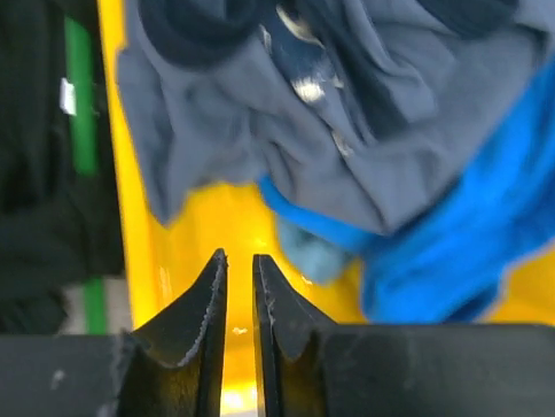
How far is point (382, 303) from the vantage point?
22.4 cm

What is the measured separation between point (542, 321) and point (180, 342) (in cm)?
24.9

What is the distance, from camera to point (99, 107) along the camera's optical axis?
0.894 feet

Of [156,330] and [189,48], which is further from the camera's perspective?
[189,48]

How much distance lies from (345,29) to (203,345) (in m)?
0.151

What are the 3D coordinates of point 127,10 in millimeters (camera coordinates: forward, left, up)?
(215, 73, 97)

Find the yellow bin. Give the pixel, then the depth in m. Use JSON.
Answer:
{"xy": [178, 240], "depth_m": 0.275}

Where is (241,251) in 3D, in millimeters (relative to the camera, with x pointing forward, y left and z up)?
(281, 23, -26)

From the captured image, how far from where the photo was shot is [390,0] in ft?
0.589

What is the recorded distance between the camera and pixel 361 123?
0.199m

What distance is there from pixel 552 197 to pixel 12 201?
287 millimetres

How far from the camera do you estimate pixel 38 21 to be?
0.263m

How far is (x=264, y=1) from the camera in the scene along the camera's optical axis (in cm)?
18.7

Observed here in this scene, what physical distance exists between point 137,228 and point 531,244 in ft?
0.656

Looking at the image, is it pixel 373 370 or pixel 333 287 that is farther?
pixel 333 287

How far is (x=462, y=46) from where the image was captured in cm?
19.5

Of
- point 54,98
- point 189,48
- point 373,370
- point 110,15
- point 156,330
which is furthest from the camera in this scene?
point 54,98

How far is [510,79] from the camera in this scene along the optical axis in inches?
7.91
